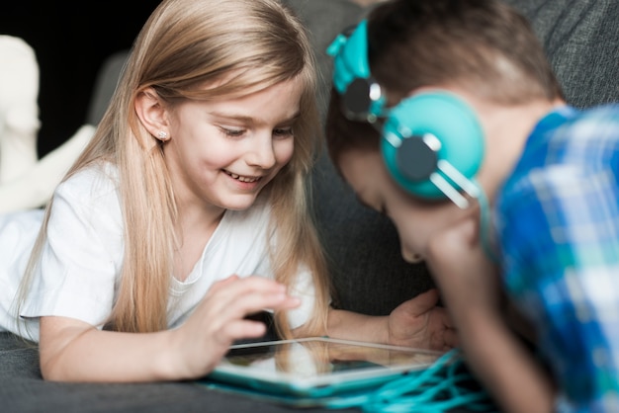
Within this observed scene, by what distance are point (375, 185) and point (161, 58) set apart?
50 centimetres

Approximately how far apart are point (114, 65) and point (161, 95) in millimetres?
882

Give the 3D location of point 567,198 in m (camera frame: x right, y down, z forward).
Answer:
(0.21, -0.01, 0.64)

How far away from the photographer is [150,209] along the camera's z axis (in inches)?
47.8

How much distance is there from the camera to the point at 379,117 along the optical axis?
0.82 metres

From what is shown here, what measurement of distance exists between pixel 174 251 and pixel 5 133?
0.64 meters

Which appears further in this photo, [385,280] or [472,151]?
[385,280]

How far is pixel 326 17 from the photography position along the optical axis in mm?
1741

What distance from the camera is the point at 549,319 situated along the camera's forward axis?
0.64 metres

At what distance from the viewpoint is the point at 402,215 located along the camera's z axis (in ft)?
2.76

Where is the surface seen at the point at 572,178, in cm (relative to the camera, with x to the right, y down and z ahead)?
(21, -2, 65)

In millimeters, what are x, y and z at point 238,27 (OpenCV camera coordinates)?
(-104, -263, 1173)

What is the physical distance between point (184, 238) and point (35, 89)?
63cm

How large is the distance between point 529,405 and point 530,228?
0.17 metres

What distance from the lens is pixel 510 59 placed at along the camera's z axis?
2.58 feet

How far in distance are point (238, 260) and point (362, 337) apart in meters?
0.29

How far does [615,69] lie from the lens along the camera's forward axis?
1109 mm

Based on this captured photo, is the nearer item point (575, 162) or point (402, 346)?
point (575, 162)

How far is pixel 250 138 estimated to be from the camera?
46.4 inches

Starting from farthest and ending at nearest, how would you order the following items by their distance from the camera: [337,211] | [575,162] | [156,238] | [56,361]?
[337,211]
[156,238]
[56,361]
[575,162]

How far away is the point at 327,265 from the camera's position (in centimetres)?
139

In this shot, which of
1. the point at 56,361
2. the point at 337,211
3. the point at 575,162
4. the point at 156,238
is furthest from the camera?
the point at 337,211

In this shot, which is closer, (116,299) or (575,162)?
(575,162)
